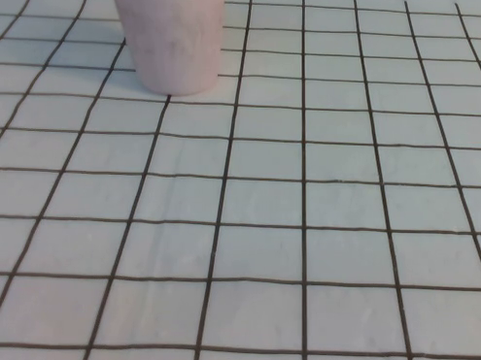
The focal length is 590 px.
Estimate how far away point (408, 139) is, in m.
0.360
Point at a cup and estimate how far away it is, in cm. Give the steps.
Position in the image: (154, 5)
Edge pixels: (120, 19), (223, 19)
Size in pixels = 223 - 120 = 103 px
Physical size ~ 6.0 cm
Depth = focal length * physical size / size in pixels = 590 * 6.0 / 103 = 34.4 cm
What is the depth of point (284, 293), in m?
0.273
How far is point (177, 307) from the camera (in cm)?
26.5
